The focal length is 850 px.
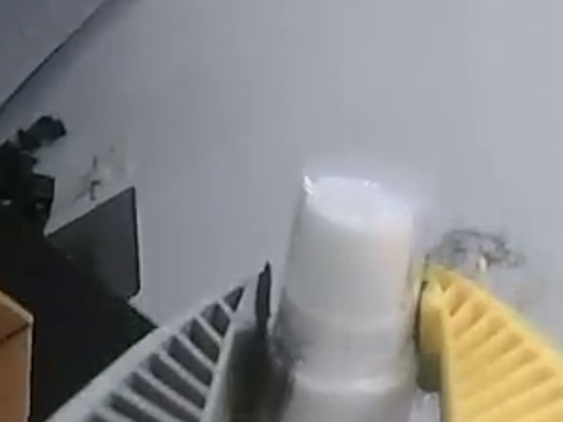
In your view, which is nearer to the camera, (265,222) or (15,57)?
(15,57)

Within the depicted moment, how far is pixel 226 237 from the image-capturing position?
1295 mm

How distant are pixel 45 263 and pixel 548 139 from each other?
63.0 cm

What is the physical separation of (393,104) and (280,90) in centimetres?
26.2

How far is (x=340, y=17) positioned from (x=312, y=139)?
0.25 meters

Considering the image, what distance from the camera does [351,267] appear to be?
4.47 inches

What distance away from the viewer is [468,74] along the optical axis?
112.6cm

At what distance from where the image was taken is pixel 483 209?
98.8cm

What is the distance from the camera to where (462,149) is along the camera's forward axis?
1058 millimetres

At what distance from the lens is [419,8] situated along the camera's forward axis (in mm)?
1275

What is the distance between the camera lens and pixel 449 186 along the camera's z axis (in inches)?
41.00

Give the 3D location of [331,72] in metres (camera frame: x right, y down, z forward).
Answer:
(0.078, -0.219, 1.339)

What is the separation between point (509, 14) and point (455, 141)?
20.9 cm

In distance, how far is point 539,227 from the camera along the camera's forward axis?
3.017 ft

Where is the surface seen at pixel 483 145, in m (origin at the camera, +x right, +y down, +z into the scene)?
(0.250, -0.081, 1.038)

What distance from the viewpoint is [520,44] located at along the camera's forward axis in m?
1.09

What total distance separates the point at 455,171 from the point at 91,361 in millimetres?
631

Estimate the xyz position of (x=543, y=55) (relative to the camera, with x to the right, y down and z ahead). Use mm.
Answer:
(332, -198, 1049)
